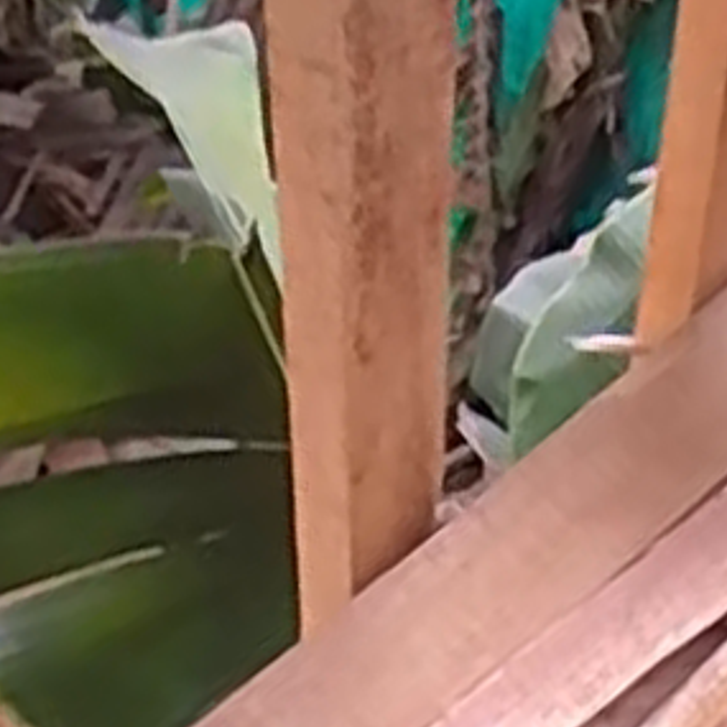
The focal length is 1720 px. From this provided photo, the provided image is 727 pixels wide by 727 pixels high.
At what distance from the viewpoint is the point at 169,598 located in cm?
116.8

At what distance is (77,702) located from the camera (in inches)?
47.08

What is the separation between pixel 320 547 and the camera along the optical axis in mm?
653

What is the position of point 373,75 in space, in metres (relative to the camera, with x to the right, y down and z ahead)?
(0.003, -0.090, 0.537)

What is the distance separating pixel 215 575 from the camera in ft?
3.82

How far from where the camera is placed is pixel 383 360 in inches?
24.30

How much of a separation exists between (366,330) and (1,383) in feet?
1.12

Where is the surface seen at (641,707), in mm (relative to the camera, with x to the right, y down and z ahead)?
(104, 128, 641)

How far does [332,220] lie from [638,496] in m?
0.19

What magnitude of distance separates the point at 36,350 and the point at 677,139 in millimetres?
344

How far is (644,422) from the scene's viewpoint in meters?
0.70

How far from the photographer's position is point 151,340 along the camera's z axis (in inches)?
34.51

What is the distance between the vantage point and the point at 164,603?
1169mm

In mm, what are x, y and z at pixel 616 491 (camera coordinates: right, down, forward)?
(100, 50, 679)

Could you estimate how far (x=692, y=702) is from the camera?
637 millimetres
